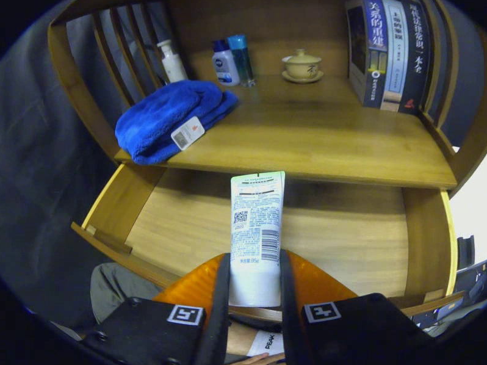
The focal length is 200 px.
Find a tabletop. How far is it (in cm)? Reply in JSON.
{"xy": [323, 139], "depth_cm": 24.5}
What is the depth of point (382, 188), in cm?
31.1
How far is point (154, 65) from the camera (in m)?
0.354
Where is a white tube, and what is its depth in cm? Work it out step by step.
Pixel: (256, 235)
Edges: (230, 238), (280, 239)
Apparent span = √((280 - 230)² + (239 - 238)²) = 50 px
Actual span ≈ 3.6 cm
Depth = focal length · actual span / apparent span = 200 · 3.6 / 50 = 14.4 cm
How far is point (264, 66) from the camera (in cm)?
43.8
